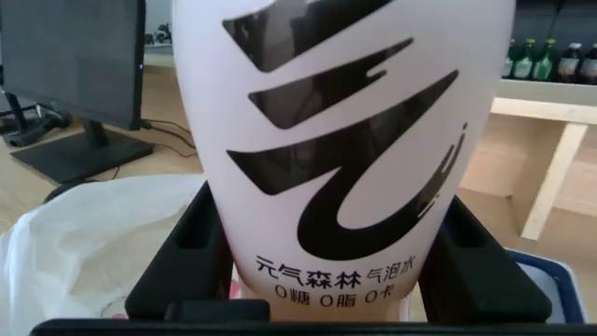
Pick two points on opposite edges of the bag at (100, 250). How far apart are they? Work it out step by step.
True size ≈ 12.3 cm
Edges: (84, 184), (113, 302)
Size in pixels = √((113 - 84)² + (302 - 184)²) = 122 px
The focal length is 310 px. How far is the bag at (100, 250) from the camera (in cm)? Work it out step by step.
Depth = focal length · true size / size in pixels = 310 · 12.3 / 122 = 31.3 cm
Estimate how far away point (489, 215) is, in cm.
44.8
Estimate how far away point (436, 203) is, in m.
0.07
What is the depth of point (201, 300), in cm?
6.7
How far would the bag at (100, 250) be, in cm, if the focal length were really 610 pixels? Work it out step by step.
Depth = focal length · true size / size in pixels = 610 · 12.3 / 122 = 61.5 cm
